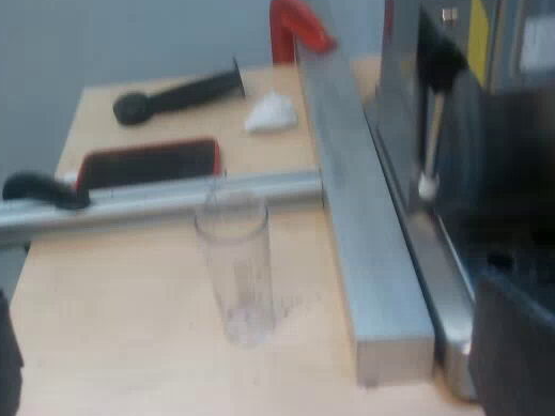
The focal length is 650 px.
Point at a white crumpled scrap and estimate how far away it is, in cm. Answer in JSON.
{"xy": [272, 112], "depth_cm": 70.0}
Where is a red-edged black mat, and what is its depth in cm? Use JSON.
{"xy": [151, 162], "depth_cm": 66.9}
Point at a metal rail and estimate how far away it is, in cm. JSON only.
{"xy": [117, 206], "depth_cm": 60.3}
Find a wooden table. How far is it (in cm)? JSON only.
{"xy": [117, 335], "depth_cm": 51.8}
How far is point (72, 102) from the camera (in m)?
1.386
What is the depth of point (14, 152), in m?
1.464
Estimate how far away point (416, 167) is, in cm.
49.0
